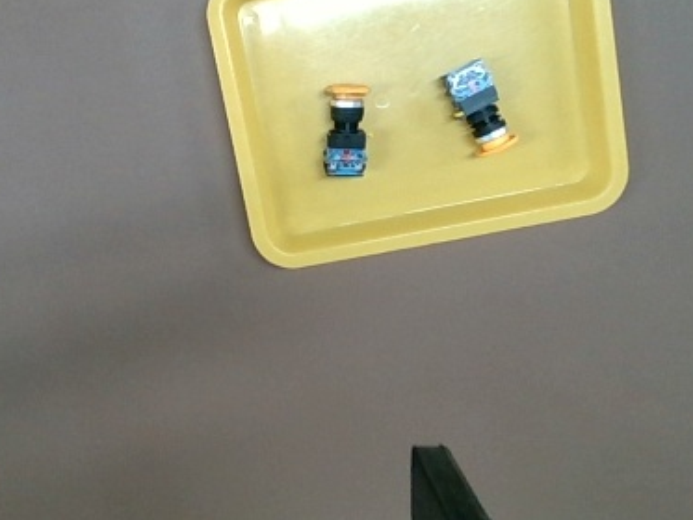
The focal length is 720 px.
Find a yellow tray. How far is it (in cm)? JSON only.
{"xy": [392, 30], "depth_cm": 63.4}
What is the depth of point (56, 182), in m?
0.67
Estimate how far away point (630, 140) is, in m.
0.64
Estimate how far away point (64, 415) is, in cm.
71.5
